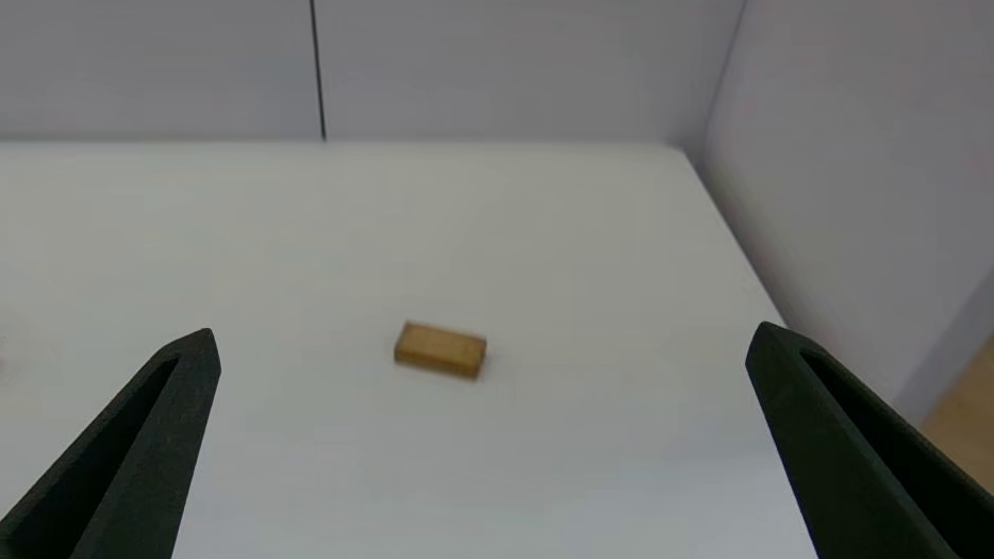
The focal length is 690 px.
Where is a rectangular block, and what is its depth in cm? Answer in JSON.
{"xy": [437, 349], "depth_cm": 45.5}
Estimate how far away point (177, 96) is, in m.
0.674
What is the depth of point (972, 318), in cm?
39.0
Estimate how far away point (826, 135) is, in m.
0.505
